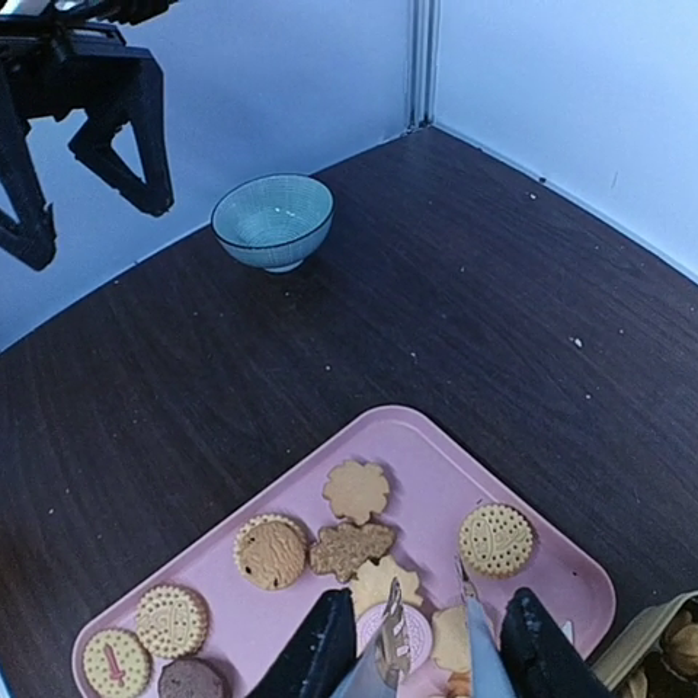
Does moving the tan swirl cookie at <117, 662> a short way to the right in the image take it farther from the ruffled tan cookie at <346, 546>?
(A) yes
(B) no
B
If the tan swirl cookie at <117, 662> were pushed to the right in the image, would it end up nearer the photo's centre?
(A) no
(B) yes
B
